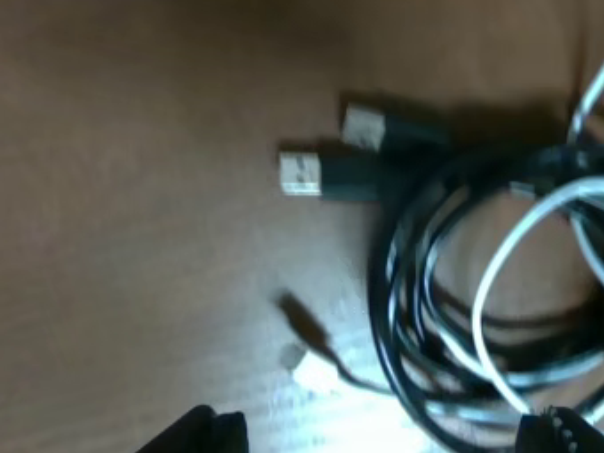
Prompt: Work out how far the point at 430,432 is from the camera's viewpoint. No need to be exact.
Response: About 20cm from the camera.

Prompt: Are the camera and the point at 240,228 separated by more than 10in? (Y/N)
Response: N

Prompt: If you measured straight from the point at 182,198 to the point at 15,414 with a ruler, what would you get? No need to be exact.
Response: 9cm

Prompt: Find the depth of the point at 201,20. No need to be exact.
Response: 18cm.

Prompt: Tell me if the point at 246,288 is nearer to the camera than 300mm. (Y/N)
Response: Y

